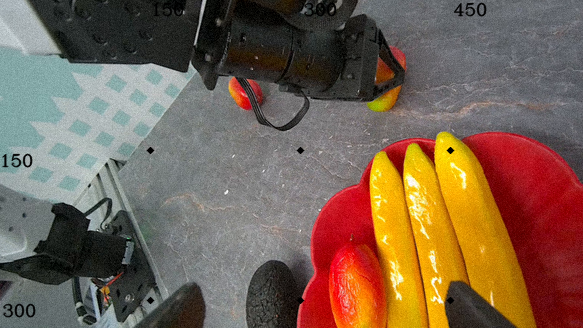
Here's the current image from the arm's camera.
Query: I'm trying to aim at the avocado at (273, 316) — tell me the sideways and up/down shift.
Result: Left 4.6 cm and down 14.7 cm.
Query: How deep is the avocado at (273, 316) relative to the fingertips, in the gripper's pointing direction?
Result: About 9.0 cm.
